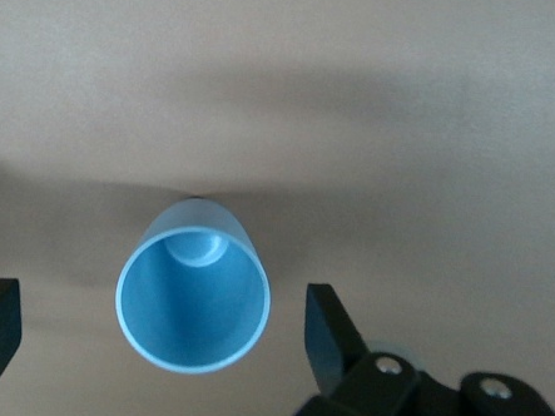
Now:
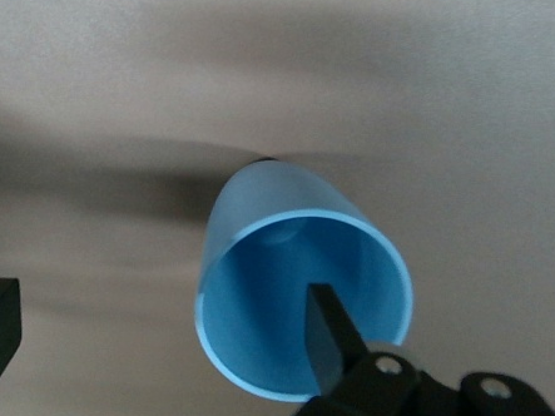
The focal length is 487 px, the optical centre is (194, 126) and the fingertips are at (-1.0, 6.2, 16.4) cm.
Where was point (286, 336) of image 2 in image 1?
[195, 327]
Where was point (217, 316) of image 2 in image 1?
[135, 302]
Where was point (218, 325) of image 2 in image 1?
[136, 309]
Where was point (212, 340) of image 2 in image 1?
[129, 322]
